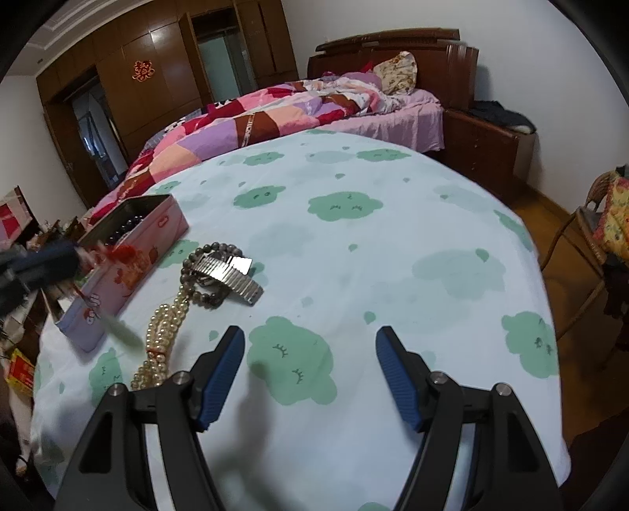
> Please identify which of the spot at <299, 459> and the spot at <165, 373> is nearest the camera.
The closer one is the spot at <299, 459>.
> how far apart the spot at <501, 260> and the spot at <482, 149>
Best guess: 134.6 centimetres.
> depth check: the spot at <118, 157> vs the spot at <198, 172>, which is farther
The spot at <118, 157> is the farther one.
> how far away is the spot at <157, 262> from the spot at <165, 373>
I'd say 14.1 centimetres.
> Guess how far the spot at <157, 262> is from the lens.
Around 22.7 centimetres.
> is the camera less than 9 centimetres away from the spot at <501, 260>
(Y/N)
N
